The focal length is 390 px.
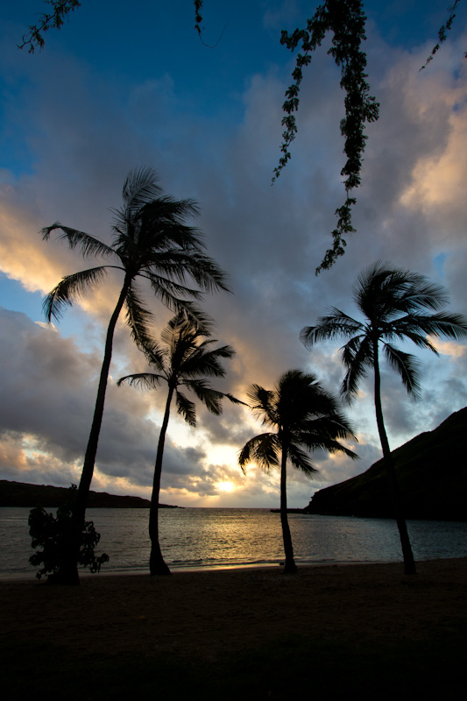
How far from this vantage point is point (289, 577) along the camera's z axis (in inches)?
631

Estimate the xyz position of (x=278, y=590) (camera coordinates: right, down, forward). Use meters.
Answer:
(1.35, 7.23, 11.73)

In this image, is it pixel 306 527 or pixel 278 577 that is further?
pixel 306 527

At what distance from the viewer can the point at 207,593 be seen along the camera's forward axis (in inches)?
443

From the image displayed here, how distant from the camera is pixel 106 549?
1350 inches

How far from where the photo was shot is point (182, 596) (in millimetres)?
10555

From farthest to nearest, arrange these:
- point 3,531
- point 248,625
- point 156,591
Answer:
point 3,531 → point 156,591 → point 248,625

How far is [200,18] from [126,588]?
13.9 meters

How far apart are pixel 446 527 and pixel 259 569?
2159 inches

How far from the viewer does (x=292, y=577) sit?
15.6 meters

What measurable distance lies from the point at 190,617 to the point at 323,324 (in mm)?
10910

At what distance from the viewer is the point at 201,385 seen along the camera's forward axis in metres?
17.3

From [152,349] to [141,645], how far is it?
1210cm

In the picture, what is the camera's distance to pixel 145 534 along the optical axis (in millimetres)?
54281

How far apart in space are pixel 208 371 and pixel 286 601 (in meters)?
10.0

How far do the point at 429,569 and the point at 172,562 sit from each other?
54.8ft

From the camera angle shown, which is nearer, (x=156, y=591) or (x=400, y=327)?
(x=156, y=591)

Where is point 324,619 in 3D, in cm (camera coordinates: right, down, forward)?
(166, 488, 707)

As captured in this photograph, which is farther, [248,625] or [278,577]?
[278,577]

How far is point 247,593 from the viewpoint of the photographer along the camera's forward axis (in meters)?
11.1

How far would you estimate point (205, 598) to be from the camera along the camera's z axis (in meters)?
10.3

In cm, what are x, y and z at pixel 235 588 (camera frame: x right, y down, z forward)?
(6, 761, 1243)

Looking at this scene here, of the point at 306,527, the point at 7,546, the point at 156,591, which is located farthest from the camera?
the point at 306,527
